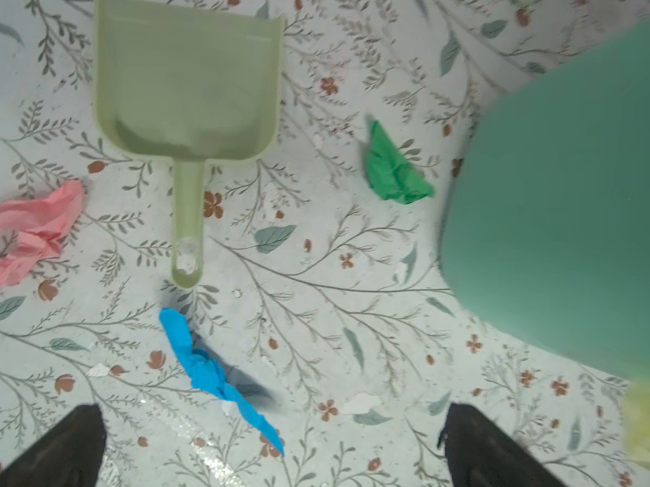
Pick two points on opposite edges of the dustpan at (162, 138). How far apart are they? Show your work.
True size ≈ 11.1 cm
Opposite edges: (104, 135), (267, 146)
Size in the image = √((267 − 104)² + (146 − 135)²) = 163 px
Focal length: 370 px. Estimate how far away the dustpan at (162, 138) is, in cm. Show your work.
Depth = focal length × true size / size in the image = 370 × 11.1 / 163 = 25.2 cm
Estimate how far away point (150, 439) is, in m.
0.24
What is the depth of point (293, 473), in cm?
26.3
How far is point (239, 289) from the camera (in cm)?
26.4
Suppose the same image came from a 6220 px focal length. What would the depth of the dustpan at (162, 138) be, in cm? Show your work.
Depth = focal length × true size / size in the image = 6220 × 11.1 / 163 = 423.6 cm
